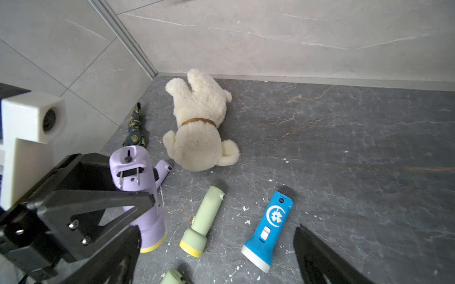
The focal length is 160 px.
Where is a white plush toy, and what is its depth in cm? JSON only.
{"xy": [196, 148], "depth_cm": 32.7}
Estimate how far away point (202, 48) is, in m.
0.528
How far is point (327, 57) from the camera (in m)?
0.374
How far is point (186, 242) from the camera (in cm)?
29.0
